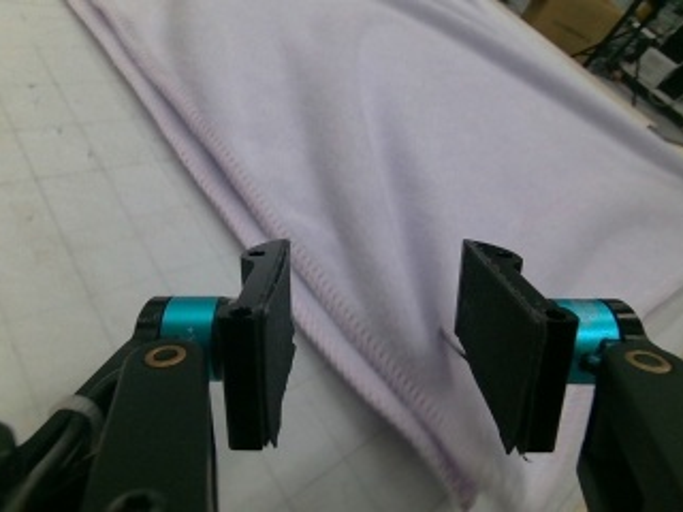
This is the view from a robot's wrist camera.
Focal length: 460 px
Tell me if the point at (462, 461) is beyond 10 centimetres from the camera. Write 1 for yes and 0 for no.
1

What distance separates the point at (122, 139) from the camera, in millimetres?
Approx. 167 millimetres

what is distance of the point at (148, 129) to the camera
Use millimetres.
Approx. 176 millimetres

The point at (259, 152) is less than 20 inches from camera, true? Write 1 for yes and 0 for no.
1

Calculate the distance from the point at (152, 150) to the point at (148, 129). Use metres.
Approx. 0.012 metres

